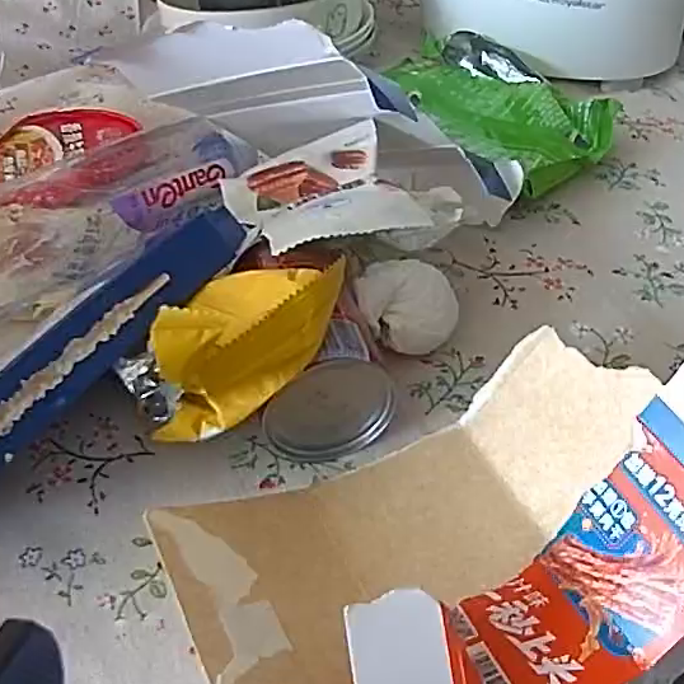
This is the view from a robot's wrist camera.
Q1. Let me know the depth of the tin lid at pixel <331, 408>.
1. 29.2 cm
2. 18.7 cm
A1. 1

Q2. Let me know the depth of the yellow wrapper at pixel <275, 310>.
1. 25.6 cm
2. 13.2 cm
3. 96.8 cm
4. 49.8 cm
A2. 1

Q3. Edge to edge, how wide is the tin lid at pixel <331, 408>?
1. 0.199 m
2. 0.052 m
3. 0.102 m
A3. 2

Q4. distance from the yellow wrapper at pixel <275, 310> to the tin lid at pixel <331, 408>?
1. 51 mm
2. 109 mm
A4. 1

